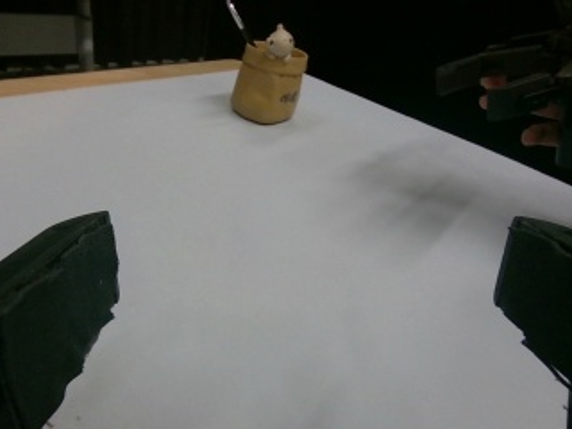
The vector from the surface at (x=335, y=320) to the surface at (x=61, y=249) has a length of 19.0 cm.
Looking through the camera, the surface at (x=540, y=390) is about 23.1 cm away.
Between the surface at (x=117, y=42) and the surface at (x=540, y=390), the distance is 248.7 cm.
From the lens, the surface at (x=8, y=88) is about 42.4 cm away.
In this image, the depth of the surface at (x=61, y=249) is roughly 6.9 cm.
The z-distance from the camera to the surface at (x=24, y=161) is 28.7 cm.
